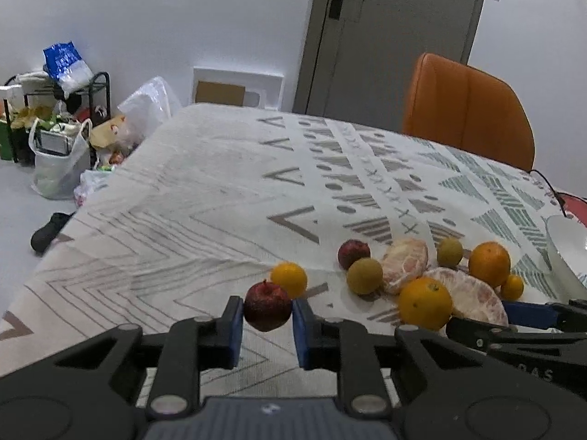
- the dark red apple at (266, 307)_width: 2.1 centimetres
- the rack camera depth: 152.3 centimetres
